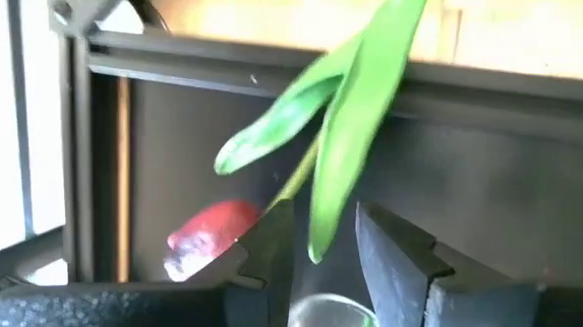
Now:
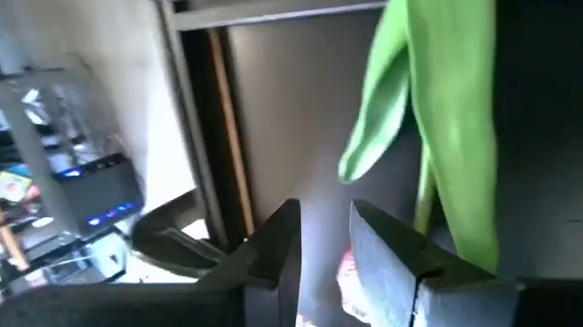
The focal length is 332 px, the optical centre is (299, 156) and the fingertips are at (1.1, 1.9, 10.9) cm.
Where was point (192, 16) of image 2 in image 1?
[112, 63]
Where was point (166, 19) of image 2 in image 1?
[76, 56]
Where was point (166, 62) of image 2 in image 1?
[65, 94]
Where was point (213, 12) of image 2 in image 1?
[138, 65]
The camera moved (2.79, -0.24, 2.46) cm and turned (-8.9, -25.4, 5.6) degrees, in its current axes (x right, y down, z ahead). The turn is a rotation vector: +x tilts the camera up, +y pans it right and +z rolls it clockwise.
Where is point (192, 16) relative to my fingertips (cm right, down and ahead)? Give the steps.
Same point in image 1: (112, 63)
Lens distortion: small
Without the rotation = (112, 63) rotated by (8.9, 25.4, -5.6) degrees = (262, 32)
Parallax in x = 262 - 192 = 70 px
Pixels from centre = 262 - 299 = -37 px
Depth = (focal length * move right - pixels from centre * move ahead) / parallax = (332 * 2.79 - (-37) * 2.46) / 70 = (926.28 - (-91.02)) / 70 = 1017.3 / 70 = 14.5 cm
Right of the camera = (x - centre x) * depth / focal length = (192 - 299) * 14.5 / 332 = -4.7 cm
Down from the camera = (y - centre y) * depth / focal length = (16 - 156) * 14.5 / 332 = -6.1 cm
From the fingertips = (right, down, depth) - fingertips = (-4.7, -6.1, 14.5) - (1.1, 1.9, 10.9) = (-5.8, -8.0, 3.6) cm
Between the fingers? no
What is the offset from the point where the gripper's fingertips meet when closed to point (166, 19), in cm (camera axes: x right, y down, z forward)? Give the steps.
Same point in image 1: (76, 56)
Lens distortion: small
Without the rotation = (76, 56) rotated by (8.9, 25.4, -5.6) degrees = (234, 32)
Parallax in x = 234 - 166 = 68 px
Pixels from centre = 234 - 299 = -65 px
Depth = (focal length * move right - pixels from centre * move ahead) / parallax = (332 * 2.79 - (-65) * 2.46) / 68 = (926.28 - (-159.9)) / 68 = 1086.18 / 68 = 16.0 cm
Right of the camera = (x - centre x) * depth / focal length = (166 - 299) * 16.0 / 332 = -6.4 cm
Down from the camera = (y - centre y) * depth / focal length = (19 - 156) * 16.0 / 332 = -6.6 cm
From the fingertips = (right, down, depth) - fingertips = (-6.4, -6.6, 16.0) - (1.1, 1.9, 10.9) = (-7.5, -8.5, 5.1) cm
Between the fingers? no
